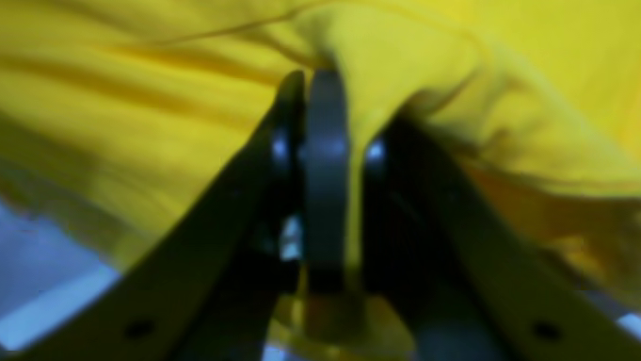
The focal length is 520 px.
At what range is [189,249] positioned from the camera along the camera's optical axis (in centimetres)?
7.1

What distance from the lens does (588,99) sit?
0.585 feet

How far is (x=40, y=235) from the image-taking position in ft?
0.862

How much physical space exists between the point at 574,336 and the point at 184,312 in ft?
0.143

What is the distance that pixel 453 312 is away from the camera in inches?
2.83

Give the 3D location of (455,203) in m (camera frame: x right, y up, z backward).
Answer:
(0.021, -0.003, -0.079)

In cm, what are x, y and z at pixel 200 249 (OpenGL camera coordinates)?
(-1.6, -0.9, -7.1)

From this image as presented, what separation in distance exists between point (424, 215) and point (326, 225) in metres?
0.021

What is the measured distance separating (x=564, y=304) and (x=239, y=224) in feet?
0.144

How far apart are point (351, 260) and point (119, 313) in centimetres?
4.6

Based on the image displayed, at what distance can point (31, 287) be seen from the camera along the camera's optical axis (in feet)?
0.861

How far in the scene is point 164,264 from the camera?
0.069 metres

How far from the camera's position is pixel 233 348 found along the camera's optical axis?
0.249 feet

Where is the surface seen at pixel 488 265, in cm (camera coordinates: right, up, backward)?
(2.2, -1.1, -6.7)

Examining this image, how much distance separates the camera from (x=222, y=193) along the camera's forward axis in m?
0.083

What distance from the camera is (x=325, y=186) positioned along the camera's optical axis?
3.60 inches
